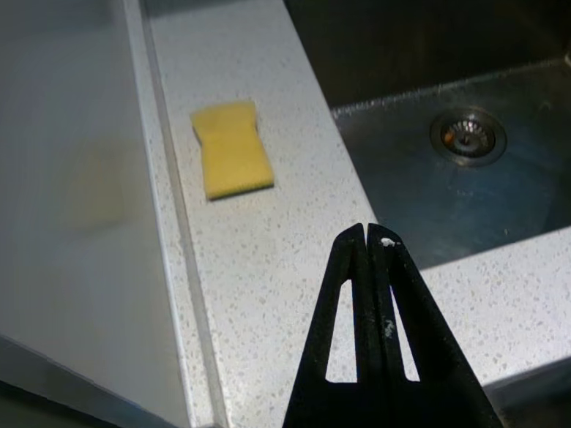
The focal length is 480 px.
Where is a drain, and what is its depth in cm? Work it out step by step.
Pixel: (465, 134)
Edges: (430, 136), (505, 136)
Size in pixels = 505 − 430 = 75 px
True size ≈ 11.4 cm
Distance = focal length × true size / size in pixels = 480 × 11.4 / 75 = 73.0 cm
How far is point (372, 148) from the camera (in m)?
0.709
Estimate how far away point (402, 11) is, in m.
0.633
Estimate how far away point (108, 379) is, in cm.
17.9
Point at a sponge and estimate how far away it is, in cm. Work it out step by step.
Pixel: (238, 173)
Edges: (202, 155), (260, 141)
Size in pixels = √((260 − 202)² + (155 − 141)²) = 60 px
True size ≈ 5.2 cm
Distance = focal length × true size / size in pixels = 480 × 5.2 / 60 = 41.6 cm
